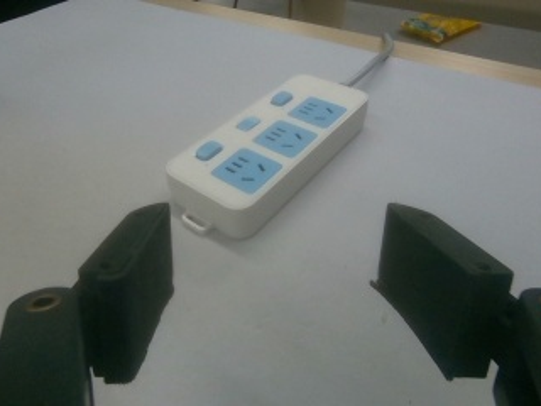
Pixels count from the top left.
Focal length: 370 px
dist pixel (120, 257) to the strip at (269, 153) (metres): 0.181
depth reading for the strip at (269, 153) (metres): 0.244
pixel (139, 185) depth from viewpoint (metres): 0.265
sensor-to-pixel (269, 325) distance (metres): 0.193
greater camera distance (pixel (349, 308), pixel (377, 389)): pixel (349, 308)
